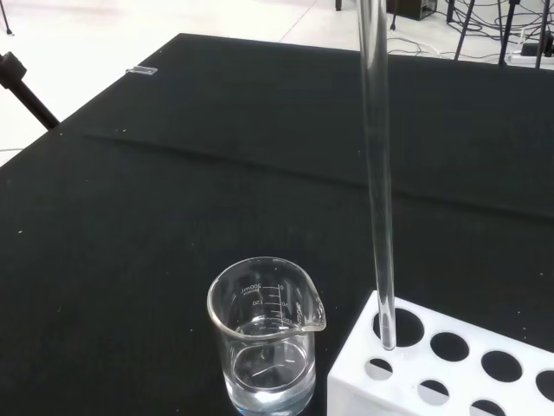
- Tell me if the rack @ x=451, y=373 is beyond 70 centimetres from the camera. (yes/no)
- No
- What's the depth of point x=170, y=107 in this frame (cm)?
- 71.9 centimetres
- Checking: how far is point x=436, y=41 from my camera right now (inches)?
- 101.7 inches
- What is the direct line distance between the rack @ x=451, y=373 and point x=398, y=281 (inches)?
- 6.7 inches
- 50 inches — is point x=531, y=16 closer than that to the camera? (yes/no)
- No
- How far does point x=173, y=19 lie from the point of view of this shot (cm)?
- 297.3 centimetres
